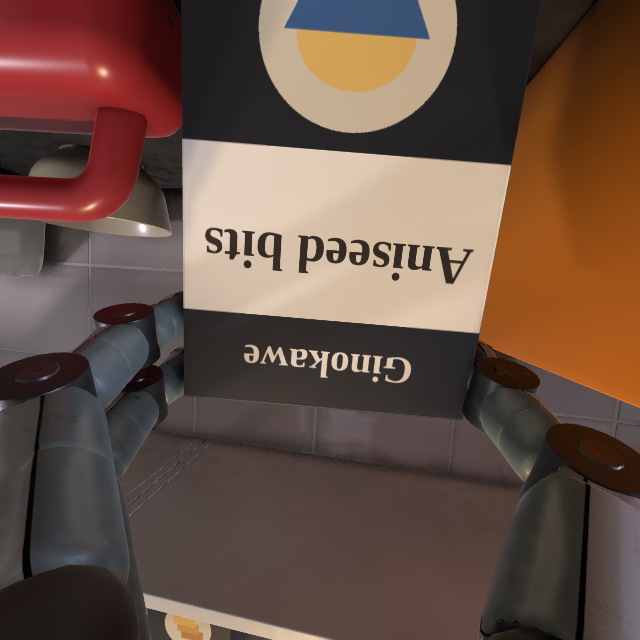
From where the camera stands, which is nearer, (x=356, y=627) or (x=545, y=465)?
(x=545, y=465)

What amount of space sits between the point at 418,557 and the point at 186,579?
26.8cm

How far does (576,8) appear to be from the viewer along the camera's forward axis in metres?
0.197

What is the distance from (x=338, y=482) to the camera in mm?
545

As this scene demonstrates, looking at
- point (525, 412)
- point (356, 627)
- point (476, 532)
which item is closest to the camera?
point (525, 412)

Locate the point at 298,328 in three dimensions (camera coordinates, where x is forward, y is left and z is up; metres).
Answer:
(0.108, 0.007, -0.003)

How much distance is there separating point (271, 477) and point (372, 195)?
54.7cm

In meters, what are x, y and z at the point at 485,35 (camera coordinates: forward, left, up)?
(0.090, -0.045, 0.078)

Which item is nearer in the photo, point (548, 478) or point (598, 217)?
point (548, 478)

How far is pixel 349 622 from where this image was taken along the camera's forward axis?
31.5 centimetres

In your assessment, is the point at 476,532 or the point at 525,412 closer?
the point at 525,412

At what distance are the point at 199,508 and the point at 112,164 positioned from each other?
44.9 centimetres

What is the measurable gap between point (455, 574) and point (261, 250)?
0.454m

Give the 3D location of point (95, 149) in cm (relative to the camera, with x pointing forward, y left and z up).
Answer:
(18.7, 12.8, 9.7)

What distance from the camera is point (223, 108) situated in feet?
0.312

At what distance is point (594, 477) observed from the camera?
0.066 m

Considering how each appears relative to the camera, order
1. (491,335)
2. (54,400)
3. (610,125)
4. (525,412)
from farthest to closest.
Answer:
1. (491,335)
2. (610,125)
3. (525,412)
4. (54,400)

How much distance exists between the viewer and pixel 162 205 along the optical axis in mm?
520

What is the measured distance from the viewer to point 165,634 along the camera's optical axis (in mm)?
365

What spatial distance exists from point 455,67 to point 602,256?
13.6 centimetres

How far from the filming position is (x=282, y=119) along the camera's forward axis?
3.76 inches

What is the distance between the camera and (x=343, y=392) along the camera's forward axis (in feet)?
0.370

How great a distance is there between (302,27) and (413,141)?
43 millimetres
